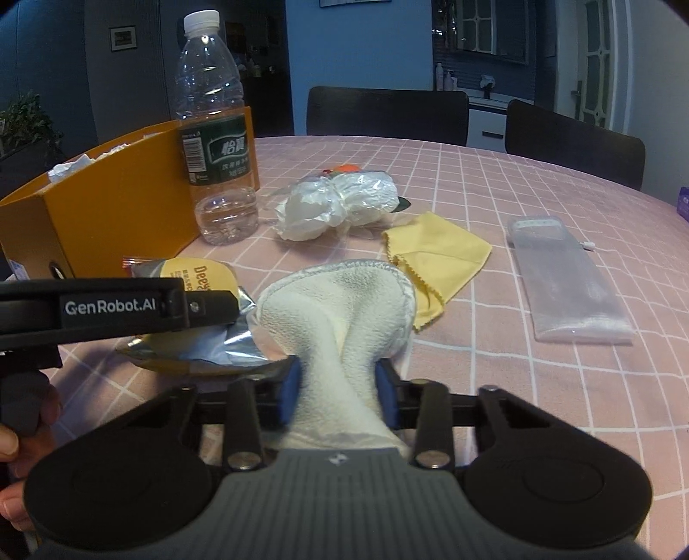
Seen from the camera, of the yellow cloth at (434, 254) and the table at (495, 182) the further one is the table.
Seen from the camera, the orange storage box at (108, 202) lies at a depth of 19.5cm.
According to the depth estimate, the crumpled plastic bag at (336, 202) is 24.9cm from the camera.
